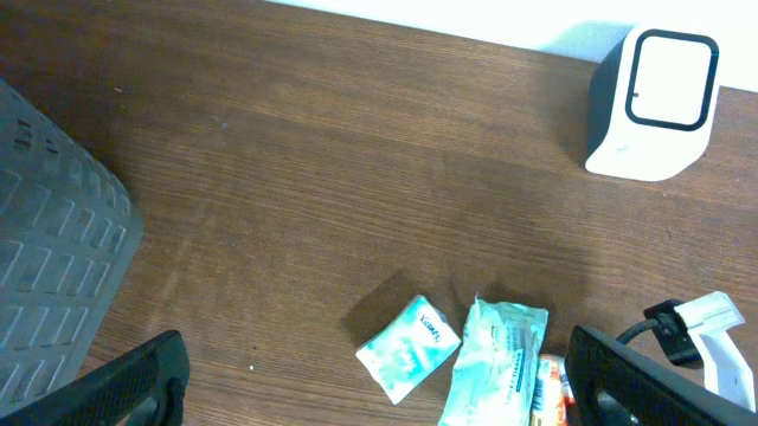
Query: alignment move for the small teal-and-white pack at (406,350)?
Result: Right: 2.2 cm, down: 16.8 cm
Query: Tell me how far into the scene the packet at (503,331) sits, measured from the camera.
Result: 31.4 cm
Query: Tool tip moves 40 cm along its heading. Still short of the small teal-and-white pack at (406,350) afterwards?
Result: No
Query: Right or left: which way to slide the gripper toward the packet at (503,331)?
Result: Right
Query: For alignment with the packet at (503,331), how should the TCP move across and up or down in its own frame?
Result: Right: 10.2 cm, down: 15.3 cm
